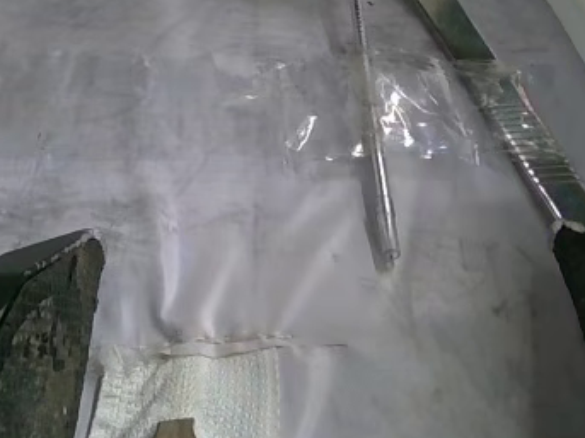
### depth of pixel (113, 149)
(Unit: centimetres) Leave out the unit.
11.6

### Check which of pixel (176, 116) and pixel (550, 29) is farther from the camera.
pixel (550, 29)

### Is pixel (388, 84) located more distant from the camera compared to pixel (403, 329)?
Yes

